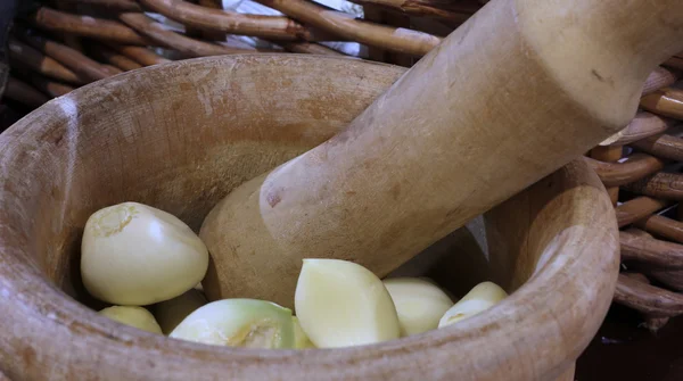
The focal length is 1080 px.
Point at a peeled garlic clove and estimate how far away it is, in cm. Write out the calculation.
Pixel: (140, 255)
Edge pixels: (81, 249), (207, 262)
Span in the image = √((207 - 81)² + (262 - 249)²) = 127 px
True span ≈ 2.5 cm
Distance = focal length × true span / span in the image = 1080 × 2.5 / 127 = 21.3 cm
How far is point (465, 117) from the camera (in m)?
0.20
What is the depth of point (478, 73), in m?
0.20
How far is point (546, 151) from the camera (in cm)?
19.5
